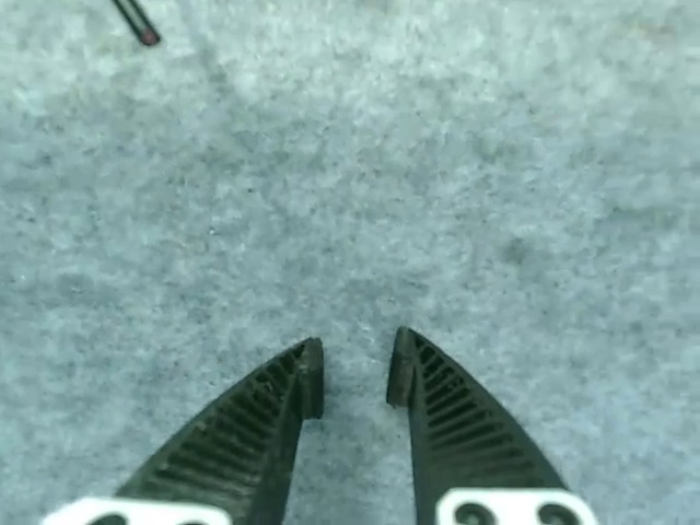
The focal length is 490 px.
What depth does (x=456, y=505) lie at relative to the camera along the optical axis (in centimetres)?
7.7

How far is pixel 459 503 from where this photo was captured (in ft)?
0.251

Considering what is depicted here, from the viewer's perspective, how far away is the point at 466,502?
3.01 inches

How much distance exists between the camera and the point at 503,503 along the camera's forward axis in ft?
0.251
